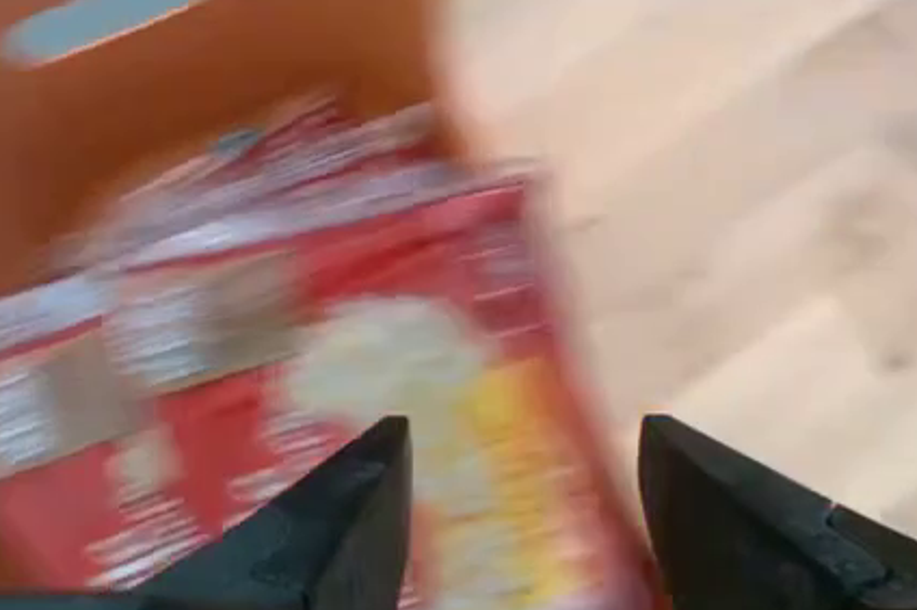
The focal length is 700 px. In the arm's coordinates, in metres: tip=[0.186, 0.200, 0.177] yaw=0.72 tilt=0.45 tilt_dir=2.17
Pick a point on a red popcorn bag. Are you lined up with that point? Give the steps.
Red popcorn bag: pixel (78, 476)
Where the gripper would land: (495, 434)
Error right in the picture ~ -0.104 m
Error up in the picture ~ -0.010 m
Picture right, in the arm's axes = (cos(yaw), sin(yaw)) = (cos(0.72), sin(0.72)) = (0.752, 0.659)
Picture up, in the arm's axes = (-sin(yaw), cos(yaw)) = (-0.659, 0.752)
Move = error right * picture right + error up * picture up = -0.104 * (0.752, 0.659) + (-0.010) * (-0.659, 0.752) = (-0.072, -0.076) m
Target = tip + move = (0.186, 0.200) + (-0.072, -0.076) = (0.114, 0.124) m
Distance to move = sqrt((-0.072)**2 + (-0.076)**2) = 0.105 m
Lined up (within 0.02 m)? 0.105 >= 0.02, so no
